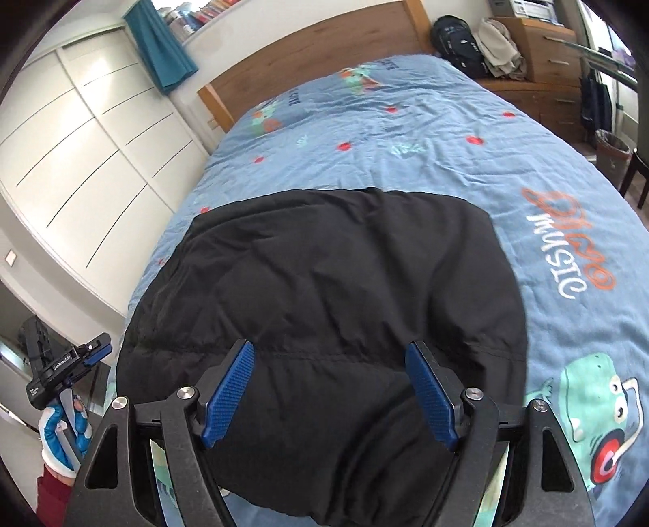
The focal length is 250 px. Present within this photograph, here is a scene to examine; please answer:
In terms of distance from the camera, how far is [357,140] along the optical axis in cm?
63.1

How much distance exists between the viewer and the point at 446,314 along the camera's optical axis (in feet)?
0.490

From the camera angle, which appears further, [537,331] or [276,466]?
[537,331]

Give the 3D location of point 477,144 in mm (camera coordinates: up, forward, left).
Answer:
(288, 421, -322)

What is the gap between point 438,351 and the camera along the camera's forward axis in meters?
0.146

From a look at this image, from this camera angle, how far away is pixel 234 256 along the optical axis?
0.767 feet

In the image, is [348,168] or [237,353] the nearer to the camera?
[237,353]

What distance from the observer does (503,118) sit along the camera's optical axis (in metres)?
0.454

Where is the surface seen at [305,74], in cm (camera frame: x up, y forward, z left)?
(122.3, 114.4, 14.8)

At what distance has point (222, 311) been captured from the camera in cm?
20.6

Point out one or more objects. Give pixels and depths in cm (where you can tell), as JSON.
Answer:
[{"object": "wooden headboard", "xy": [316, 53]}, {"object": "bed cover", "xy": [446, 134], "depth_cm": 48.0}]

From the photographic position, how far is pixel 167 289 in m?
0.283

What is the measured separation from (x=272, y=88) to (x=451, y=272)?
5.402ft

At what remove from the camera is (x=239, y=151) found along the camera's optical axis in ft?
3.596

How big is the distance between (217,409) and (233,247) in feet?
0.633

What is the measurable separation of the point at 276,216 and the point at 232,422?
0.185 metres

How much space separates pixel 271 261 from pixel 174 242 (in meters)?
0.777

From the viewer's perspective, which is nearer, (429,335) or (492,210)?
(429,335)
